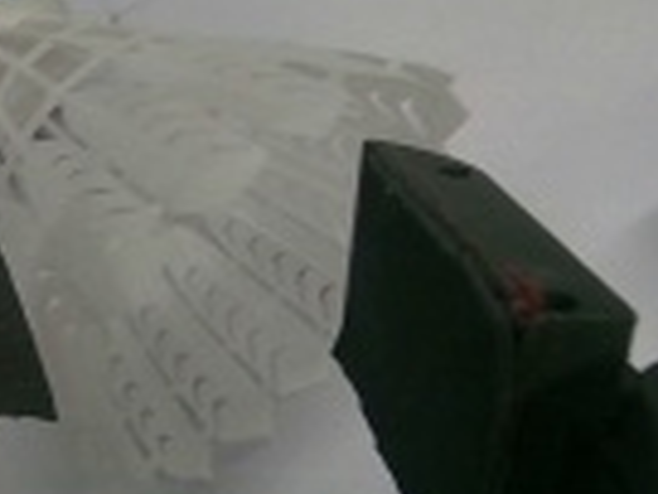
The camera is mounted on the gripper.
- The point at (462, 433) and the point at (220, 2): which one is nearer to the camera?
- the point at (462, 433)
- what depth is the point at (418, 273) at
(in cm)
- roughly 9.5 cm
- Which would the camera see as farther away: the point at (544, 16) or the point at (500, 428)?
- the point at (544, 16)
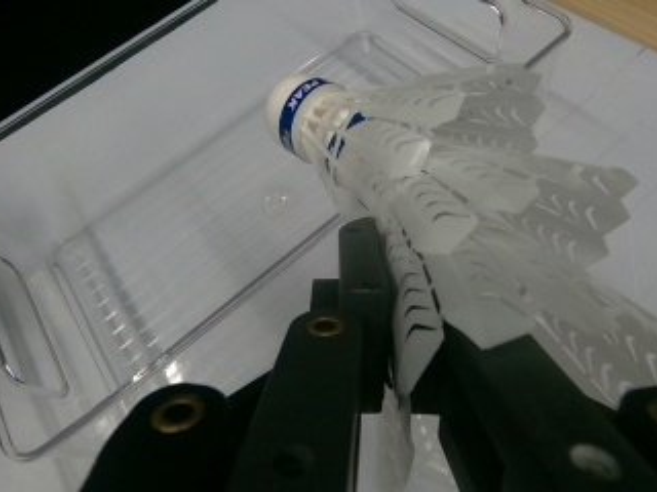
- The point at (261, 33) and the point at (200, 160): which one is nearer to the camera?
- the point at (200, 160)
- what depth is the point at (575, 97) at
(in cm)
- roughly 25.1 cm
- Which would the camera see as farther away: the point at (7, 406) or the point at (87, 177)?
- the point at (87, 177)
